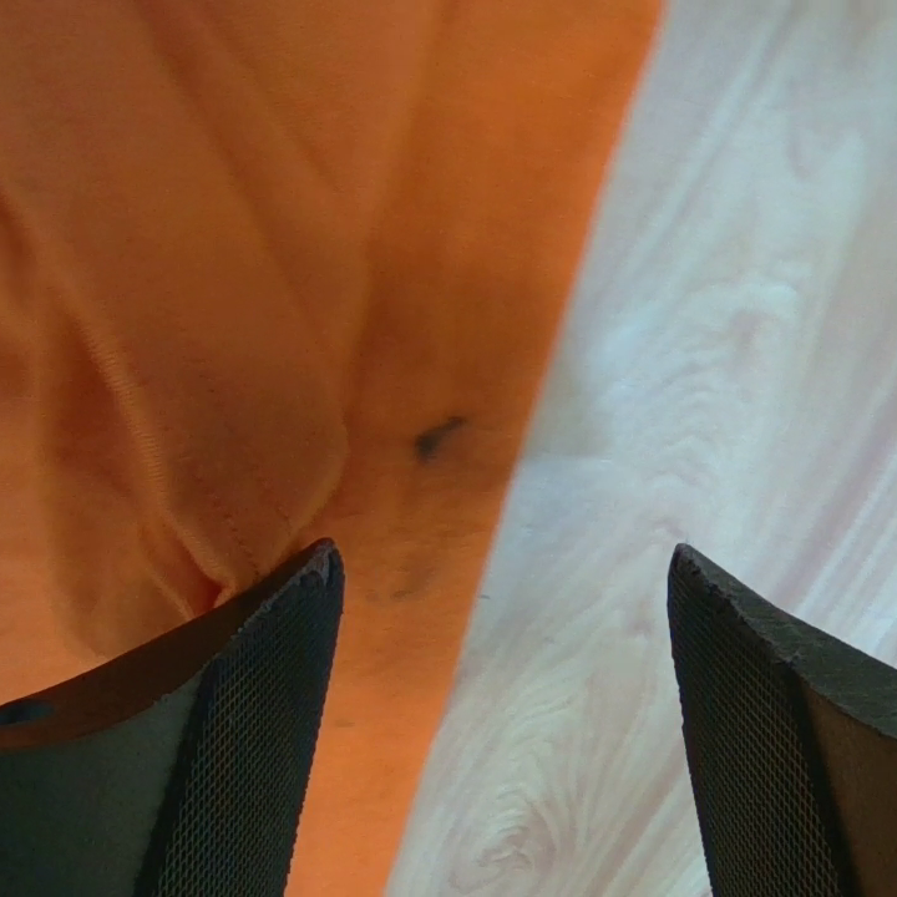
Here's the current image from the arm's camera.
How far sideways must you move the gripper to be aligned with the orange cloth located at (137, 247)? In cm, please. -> left by 5.7
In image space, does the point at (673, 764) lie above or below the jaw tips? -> below
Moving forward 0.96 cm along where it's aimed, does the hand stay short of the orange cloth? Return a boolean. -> true
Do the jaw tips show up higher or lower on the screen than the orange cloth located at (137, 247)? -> lower
